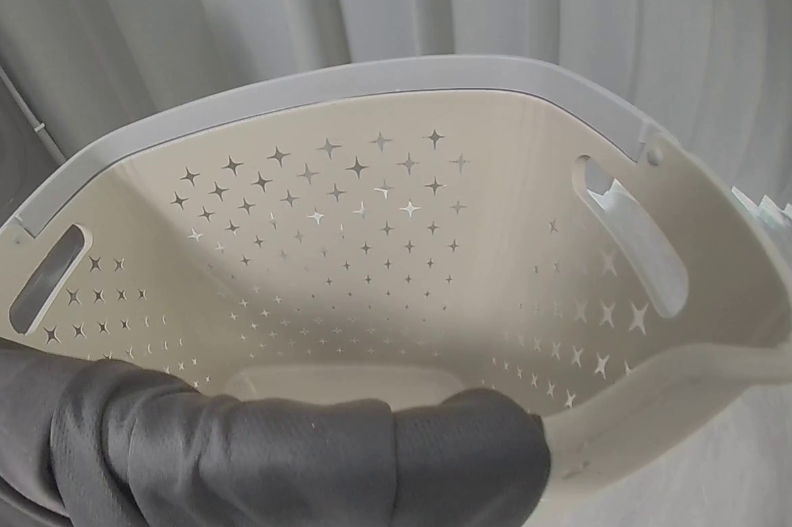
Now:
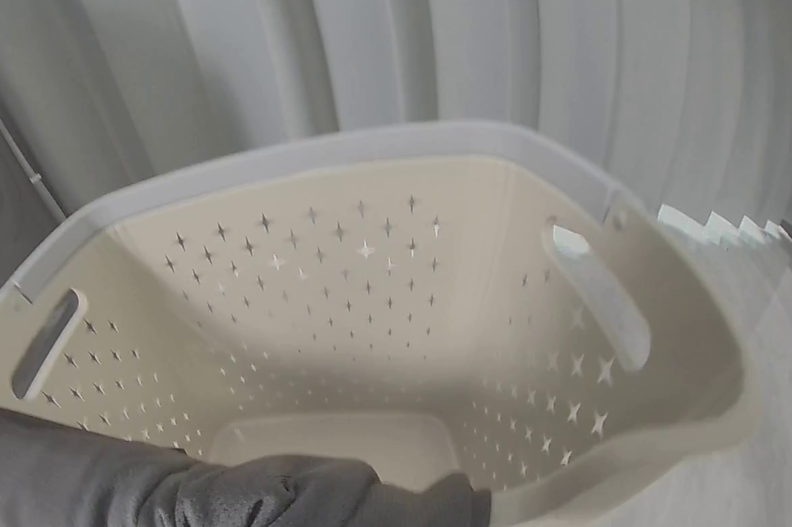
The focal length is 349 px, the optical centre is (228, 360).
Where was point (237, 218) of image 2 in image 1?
[249, 152]
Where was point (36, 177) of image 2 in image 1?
[40, 126]
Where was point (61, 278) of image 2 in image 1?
[65, 214]
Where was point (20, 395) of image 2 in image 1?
[21, 329]
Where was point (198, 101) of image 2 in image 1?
[208, 45]
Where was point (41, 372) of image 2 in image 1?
[43, 308]
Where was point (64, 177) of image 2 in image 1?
[69, 126]
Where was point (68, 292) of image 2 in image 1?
[73, 228]
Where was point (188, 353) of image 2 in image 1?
[198, 298]
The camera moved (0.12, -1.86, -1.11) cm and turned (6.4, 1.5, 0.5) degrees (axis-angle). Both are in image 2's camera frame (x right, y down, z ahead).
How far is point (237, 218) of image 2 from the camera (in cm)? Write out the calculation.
Match in image 1: (249, 152)
Lens distortion: too large to triangulate
Estimated depth ≈ 28.9 cm
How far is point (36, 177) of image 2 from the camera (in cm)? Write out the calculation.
Match in image 1: (40, 126)
Lens distortion: too large to triangulate
Estimated depth ≈ 48.2 cm
